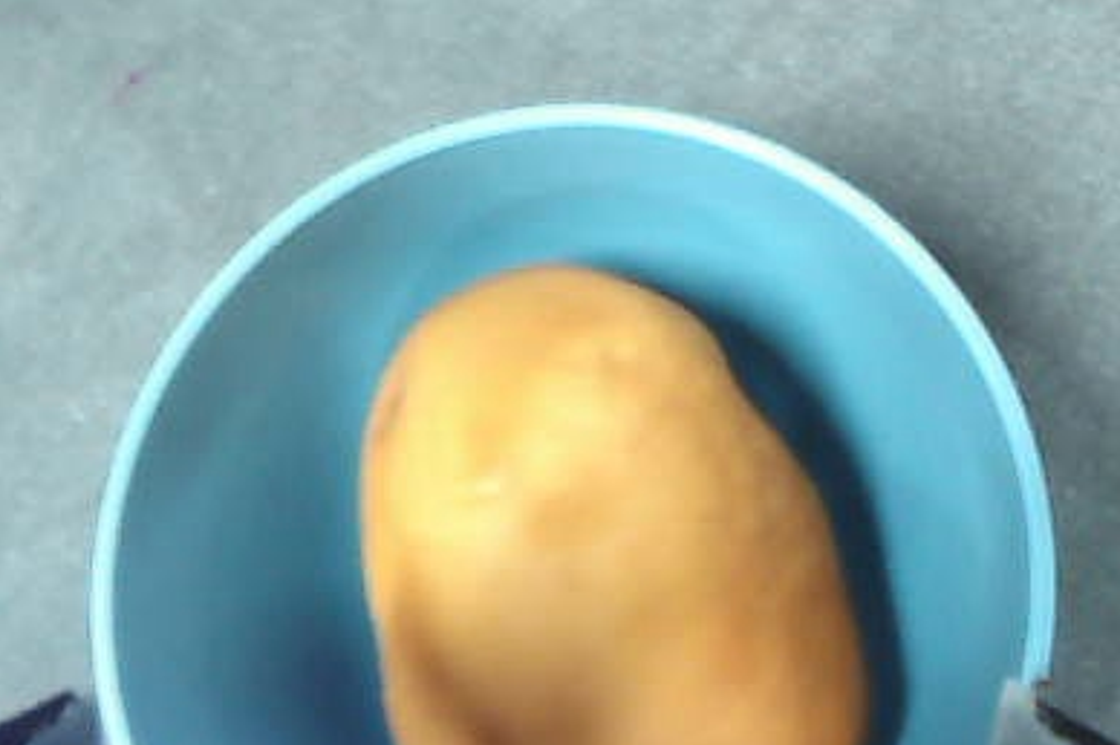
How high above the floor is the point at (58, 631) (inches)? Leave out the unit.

0.0

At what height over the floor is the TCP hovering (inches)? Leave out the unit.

3.1

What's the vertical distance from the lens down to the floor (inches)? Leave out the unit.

8.3

